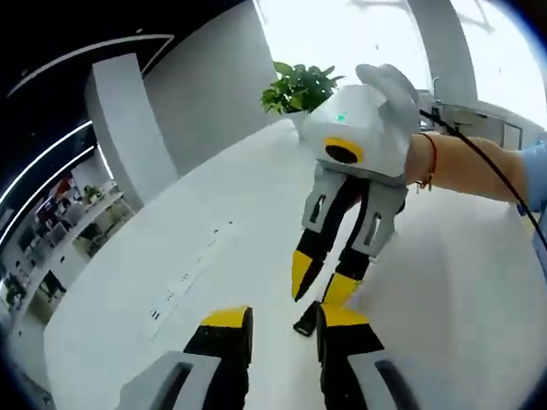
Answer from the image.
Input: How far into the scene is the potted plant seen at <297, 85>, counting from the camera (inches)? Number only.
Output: 25.4
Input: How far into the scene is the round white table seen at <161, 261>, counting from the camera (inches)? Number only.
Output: 13.3
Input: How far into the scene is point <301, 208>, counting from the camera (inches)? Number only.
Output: 14.0
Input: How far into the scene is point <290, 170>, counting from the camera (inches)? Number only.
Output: 20.6
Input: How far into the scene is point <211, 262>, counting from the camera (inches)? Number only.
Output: 11.6
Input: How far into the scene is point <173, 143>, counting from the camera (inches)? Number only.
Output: 109.8
